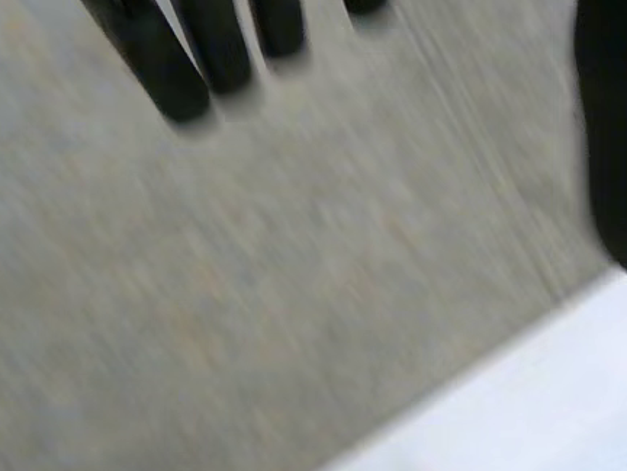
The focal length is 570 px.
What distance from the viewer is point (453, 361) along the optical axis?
523mm

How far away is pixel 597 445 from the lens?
368 mm

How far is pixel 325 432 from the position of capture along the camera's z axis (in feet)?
1.675

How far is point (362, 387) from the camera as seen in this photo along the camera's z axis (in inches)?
20.19

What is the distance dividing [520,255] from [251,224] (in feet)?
0.828

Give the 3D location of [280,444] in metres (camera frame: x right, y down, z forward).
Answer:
(-0.027, 0.178, 0.507)

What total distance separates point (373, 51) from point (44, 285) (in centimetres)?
33.5

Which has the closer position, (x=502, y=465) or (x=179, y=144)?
(x=502, y=465)

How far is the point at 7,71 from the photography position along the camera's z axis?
45.2 cm

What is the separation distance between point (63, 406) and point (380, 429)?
26.3 centimetres

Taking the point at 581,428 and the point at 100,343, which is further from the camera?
the point at 100,343

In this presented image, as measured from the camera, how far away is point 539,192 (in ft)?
1.734

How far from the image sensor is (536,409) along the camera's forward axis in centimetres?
42.6

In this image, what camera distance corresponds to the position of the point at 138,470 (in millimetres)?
493

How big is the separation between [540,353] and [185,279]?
31.3 centimetres

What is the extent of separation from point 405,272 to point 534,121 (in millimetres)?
192

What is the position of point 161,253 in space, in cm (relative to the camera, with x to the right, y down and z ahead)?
(-12.3, 1.4, 48.3)

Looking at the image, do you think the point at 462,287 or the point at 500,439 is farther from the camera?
the point at 462,287

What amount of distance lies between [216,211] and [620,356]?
34.7 cm

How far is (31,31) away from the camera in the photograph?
0.452 metres

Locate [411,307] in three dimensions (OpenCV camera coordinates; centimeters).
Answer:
(8.9, 6.5, 51.6)
